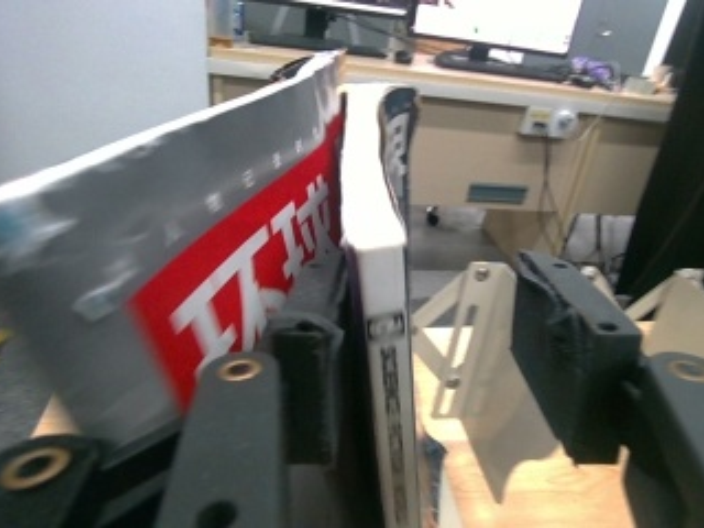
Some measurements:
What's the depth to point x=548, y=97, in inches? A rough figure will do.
Roughly 58 in
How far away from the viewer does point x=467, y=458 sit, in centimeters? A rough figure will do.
Roughly 35 cm
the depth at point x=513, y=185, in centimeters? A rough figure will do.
Roughly 162 cm
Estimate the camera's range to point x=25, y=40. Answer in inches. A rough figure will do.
Roughly 49 in
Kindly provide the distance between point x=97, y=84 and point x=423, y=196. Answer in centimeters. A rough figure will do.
Roughly 100 cm
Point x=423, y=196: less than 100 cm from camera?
No
